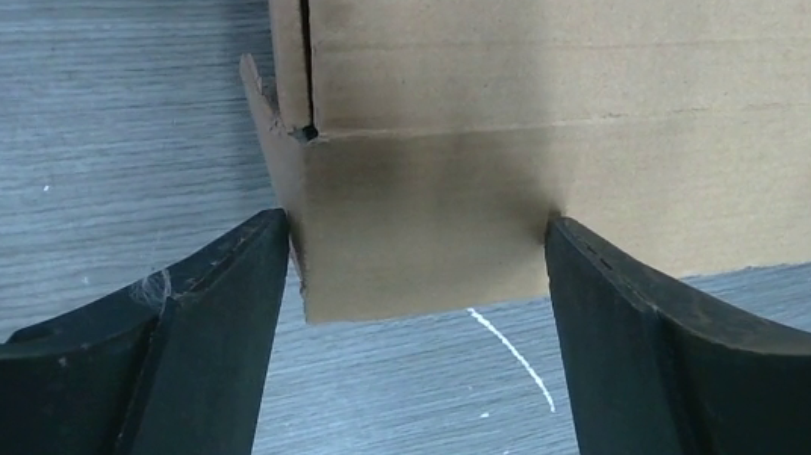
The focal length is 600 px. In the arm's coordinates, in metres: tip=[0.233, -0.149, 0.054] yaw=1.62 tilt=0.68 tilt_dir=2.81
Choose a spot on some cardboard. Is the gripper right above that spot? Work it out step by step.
Cardboard: pixel (607, 6)
Spot straight below the gripper: (412, 219)
Offset right in the picture ≈ 0.044 m
Offset up in the picture ≈ 0.053 m
Picture right, in the arm's axes = (cos(yaw), sin(yaw)) = (cos(1.62), sin(1.62)) = (-0.049, 0.999)
Picture up, in the arm's axes = (-sin(yaw), cos(yaw)) = (-0.999, -0.049)
Move = offset right × picture right + offset up × picture up = 0.044 × (-0.049, 0.999) + 0.053 × (-0.999, -0.049) = (-0.055, 0.041) m
New position = tip + move = (0.233, -0.149) + (-0.055, 0.041) = (0.178, -0.108) m
Distance to move = √((-0.055)² + 0.041²) = 0.069 m
Lined up (within 0.02 m)? 0.069 ≥ 0.02, so no
